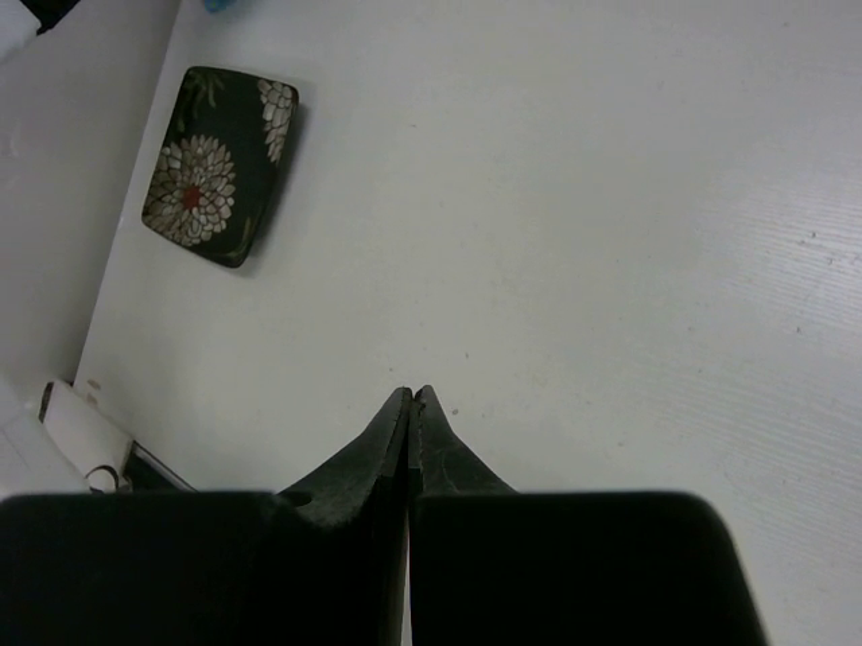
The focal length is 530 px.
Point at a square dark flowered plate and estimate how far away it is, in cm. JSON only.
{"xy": [220, 155], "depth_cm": 57.6}
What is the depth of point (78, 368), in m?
0.724
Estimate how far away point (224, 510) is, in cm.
3.3
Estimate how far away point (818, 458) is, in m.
0.310
